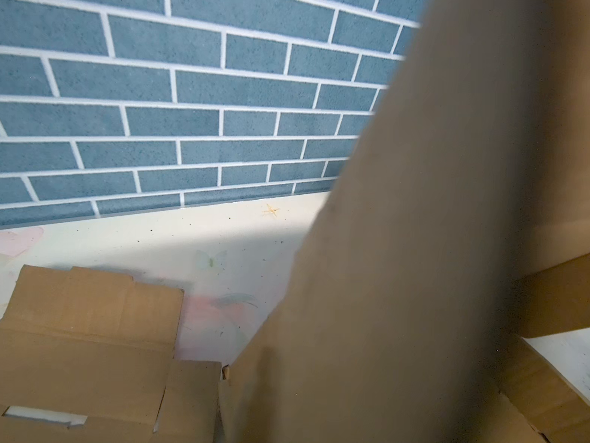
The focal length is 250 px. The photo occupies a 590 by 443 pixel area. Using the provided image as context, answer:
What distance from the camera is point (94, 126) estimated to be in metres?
0.30

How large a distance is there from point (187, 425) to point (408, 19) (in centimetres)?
56.8

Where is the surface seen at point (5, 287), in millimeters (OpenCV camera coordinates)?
(-299, 62, 224)

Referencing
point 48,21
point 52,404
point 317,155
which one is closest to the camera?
point 52,404

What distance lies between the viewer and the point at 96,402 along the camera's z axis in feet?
0.57

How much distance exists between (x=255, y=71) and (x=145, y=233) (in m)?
0.26

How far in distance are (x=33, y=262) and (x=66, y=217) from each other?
0.346 feet

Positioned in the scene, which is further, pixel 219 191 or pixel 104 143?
pixel 219 191

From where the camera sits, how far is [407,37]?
456 mm

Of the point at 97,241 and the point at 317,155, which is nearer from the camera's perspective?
the point at 97,241

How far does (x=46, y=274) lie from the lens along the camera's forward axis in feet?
0.68

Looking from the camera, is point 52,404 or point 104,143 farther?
point 104,143

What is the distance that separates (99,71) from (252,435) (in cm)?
36.8

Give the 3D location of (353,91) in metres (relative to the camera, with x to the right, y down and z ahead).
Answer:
(0.095, -0.204, 0.462)

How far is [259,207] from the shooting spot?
0.42 meters

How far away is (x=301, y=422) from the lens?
3.11 inches

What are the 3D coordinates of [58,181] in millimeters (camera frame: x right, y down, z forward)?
(-318, -51, 310)

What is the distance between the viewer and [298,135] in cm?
45.7

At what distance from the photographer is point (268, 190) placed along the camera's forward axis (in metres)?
0.49

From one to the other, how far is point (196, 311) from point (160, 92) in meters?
0.26

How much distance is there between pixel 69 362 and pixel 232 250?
0.645 ft

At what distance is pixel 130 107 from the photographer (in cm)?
30.9

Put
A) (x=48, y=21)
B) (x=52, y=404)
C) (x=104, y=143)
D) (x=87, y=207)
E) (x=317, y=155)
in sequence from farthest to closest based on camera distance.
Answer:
(x=317, y=155), (x=87, y=207), (x=104, y=143), (x=48, y=21), (x=52, y=404)
